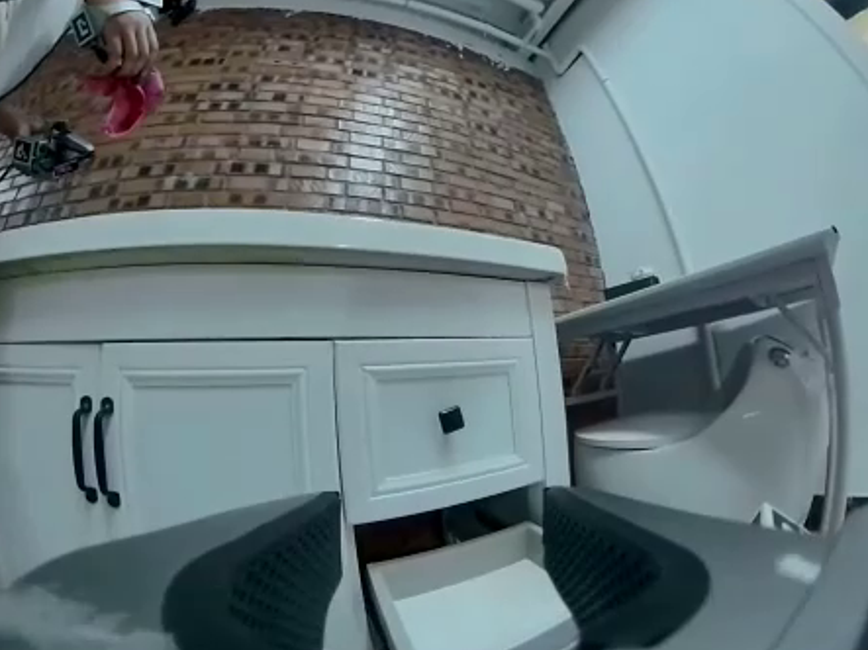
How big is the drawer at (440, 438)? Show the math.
Real size ≈ 21.0 cm
Edges: (435, 340), (444, 505)
Apparent size = √((444 − 435)² + (505 − 340)²) = 165 px
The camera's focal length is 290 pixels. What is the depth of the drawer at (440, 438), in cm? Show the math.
Depth = focal length × real size / apparent size = 290 × 21.0 / 165 = 36.9 cm
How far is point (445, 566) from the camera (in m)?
0.325
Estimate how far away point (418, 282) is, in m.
0.390
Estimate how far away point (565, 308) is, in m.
1.096
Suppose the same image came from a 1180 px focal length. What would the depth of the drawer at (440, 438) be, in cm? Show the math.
Depth = focal length × real size / apparent size = 1180 × 21.0 / 165 = 150.2 cm
